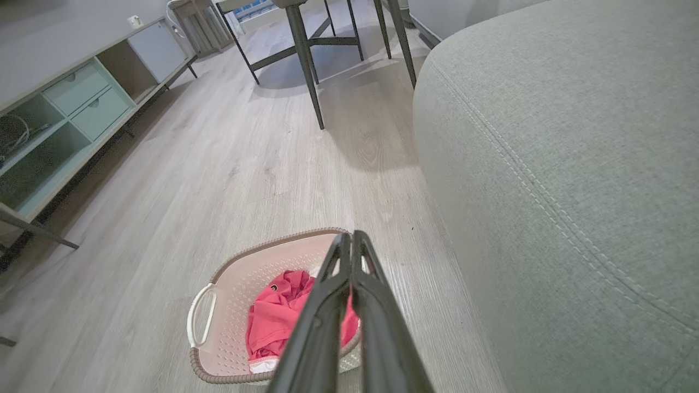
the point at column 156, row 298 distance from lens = 713 mm.
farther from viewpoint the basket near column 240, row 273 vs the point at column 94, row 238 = The point at column 94, row 238.
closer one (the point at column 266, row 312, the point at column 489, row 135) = The point at column 489, row 135.
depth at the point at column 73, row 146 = 1328 mm.
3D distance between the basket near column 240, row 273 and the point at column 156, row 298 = 393 mm.
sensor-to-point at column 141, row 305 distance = 714 mm.
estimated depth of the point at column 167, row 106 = 2033 mm.
